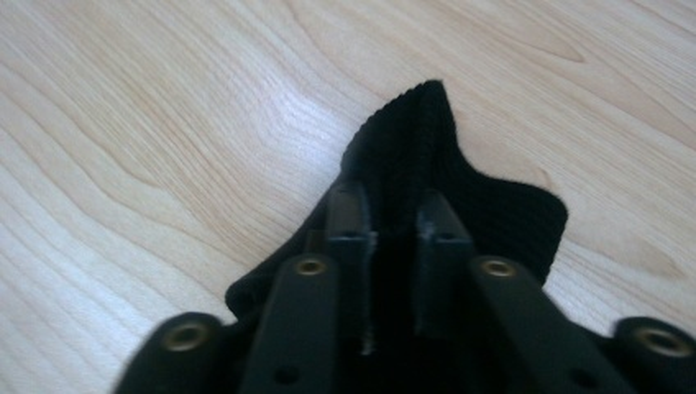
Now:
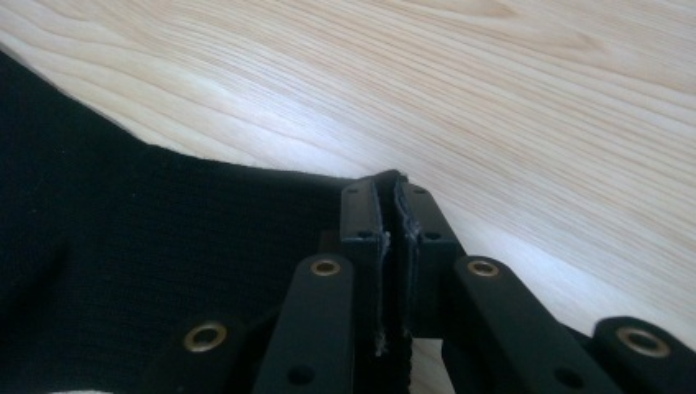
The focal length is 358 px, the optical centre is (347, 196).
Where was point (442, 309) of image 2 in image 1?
on the gripper
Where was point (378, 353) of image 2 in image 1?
on the gripper
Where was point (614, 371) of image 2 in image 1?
on the gripper
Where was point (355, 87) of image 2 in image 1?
hidden
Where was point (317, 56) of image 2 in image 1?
hidden
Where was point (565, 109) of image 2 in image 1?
out of view
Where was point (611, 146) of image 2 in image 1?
out of view
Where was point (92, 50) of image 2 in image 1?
[160, 234]
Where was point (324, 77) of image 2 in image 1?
hidden
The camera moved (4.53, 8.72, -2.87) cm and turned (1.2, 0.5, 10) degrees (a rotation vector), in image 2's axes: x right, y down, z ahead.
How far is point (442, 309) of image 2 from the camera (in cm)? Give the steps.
In image 1: it moves with the camera, so can't triangulate
Depth ≈ 7.5 cm
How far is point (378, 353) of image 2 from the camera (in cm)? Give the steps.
In image 1: it moves with the camera, so can't triangulate
Depth ≈ 8.0 cm
